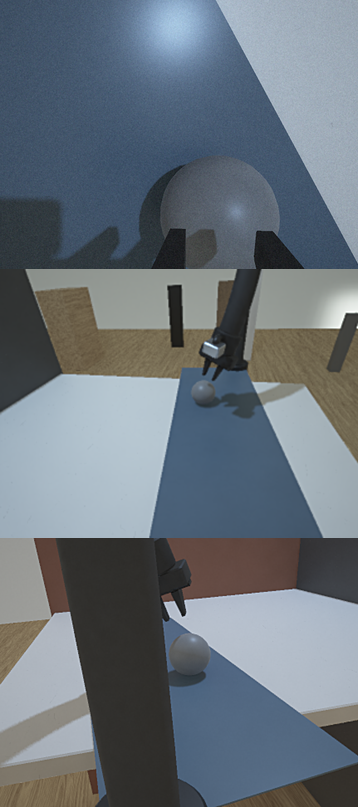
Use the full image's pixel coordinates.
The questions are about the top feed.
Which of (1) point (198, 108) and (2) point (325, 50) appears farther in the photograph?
(2) point (325, 50)

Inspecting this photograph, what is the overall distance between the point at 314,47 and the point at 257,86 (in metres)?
0.058

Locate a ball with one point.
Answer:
(219, 214)

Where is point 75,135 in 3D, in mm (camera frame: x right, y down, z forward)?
(-63, 0, 162)

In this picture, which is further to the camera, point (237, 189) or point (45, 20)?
point (45, 20)

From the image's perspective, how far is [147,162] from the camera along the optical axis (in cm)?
17.4

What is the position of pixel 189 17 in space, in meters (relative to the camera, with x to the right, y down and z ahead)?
(0.007, -0.077, 0.172)

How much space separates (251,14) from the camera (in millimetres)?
185

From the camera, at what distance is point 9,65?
0.150m

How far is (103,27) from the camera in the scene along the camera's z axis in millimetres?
160

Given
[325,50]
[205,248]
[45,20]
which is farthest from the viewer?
[325,50]

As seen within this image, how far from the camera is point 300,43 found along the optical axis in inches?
7.73

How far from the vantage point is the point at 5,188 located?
15.6cm

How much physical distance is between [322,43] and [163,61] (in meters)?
0.126

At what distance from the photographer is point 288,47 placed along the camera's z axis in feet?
0.637

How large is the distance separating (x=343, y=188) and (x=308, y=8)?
14.6 cm

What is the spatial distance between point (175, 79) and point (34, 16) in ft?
0.293

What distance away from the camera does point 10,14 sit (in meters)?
0.148
